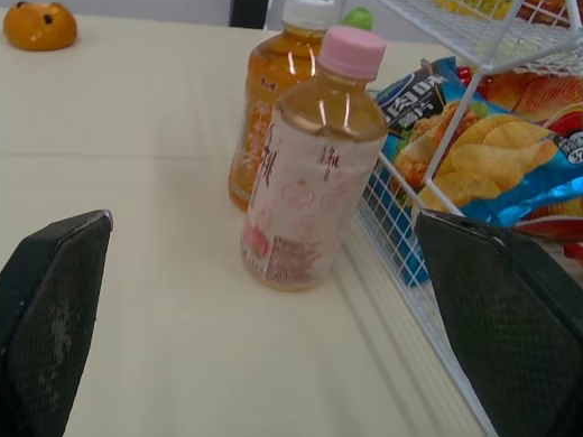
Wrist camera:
Prompt: Give the horizontal direction the orange toy has to move in to be centred in the image.
Response: right

Prompt: The yellow bottle stays put; if you carried the orange toy there, would you move it right or left across the image?
Response: right

Prompt: When the yellow bottle is moved over to the orange toy, does it end up farther from the camera or closer to it?
Response: farther

